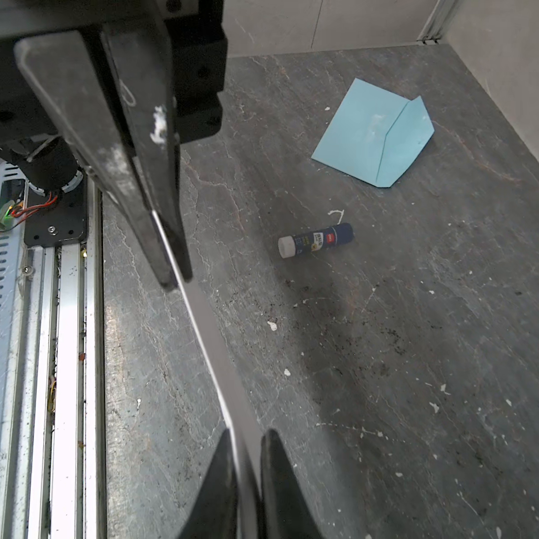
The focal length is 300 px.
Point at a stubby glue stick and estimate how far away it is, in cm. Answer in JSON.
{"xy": [315, 238], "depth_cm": 38.6}
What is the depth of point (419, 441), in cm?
32.2
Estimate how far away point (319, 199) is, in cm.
44.4
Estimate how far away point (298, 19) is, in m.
0.617
